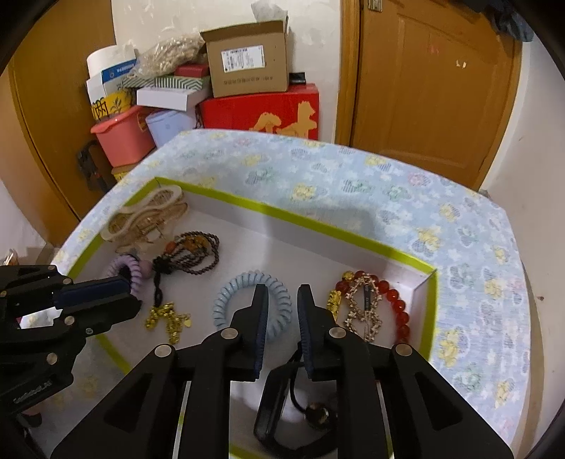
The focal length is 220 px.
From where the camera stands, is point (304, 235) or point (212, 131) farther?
point (212, 131)

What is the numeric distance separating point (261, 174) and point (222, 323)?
0.563ft

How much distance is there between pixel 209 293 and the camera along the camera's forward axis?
0.499 ft

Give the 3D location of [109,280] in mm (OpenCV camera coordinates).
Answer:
(-112, 29, 107)

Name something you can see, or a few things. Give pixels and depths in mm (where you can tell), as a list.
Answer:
- round charm (320, 416): 88 mm
- pale blue coil hair tie (244, 288)

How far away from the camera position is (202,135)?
1.097 feet

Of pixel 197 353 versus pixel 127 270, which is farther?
pixel 127 270

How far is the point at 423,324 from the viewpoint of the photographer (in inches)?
4.28

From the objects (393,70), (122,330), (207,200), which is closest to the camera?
(122,330)

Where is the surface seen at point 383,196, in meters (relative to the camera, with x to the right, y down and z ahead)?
(0.110, -0.043, 0.214)

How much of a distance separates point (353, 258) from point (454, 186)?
0.716 ft

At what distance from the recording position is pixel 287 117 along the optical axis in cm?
63.7

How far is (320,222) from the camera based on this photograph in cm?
15.0

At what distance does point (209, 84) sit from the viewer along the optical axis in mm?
556

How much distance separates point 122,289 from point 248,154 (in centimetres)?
22.5

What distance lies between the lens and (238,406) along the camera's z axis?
0.101 meters

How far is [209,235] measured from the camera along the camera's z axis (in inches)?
6.96

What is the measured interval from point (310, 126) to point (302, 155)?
48.2 cm
